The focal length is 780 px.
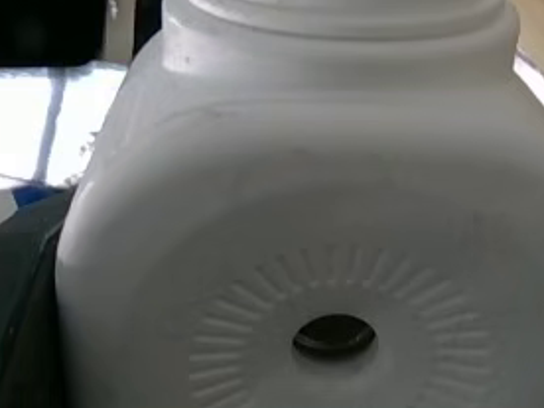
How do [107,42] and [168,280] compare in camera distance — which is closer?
[168,280]

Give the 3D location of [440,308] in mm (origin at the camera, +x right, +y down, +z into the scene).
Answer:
(16, 10, 77)

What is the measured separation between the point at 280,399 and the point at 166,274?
2.1cm

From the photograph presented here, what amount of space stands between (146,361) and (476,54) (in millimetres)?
44

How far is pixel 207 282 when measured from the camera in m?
0.07

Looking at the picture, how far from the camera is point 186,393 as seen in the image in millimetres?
81

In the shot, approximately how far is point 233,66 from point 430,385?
0.04 m

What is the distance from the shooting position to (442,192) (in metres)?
0.07

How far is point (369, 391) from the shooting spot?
84mm

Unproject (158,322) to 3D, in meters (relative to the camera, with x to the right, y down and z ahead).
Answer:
(-0.011, 0.011, 0.075)

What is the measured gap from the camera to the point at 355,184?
0.226ft

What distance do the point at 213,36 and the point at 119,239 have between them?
0.02m

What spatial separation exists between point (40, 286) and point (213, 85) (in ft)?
0.08

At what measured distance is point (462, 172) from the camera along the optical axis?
0.225 feet

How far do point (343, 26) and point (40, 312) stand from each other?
0.04 metres

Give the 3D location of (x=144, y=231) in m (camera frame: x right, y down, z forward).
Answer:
(-0.012, 0.002, 0.070)

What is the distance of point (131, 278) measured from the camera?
0.07 metres

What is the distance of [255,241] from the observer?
0.07 metres

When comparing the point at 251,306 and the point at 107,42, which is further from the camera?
the point at 107,42

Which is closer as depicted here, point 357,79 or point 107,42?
point 357,79

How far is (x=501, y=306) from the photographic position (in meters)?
0.08
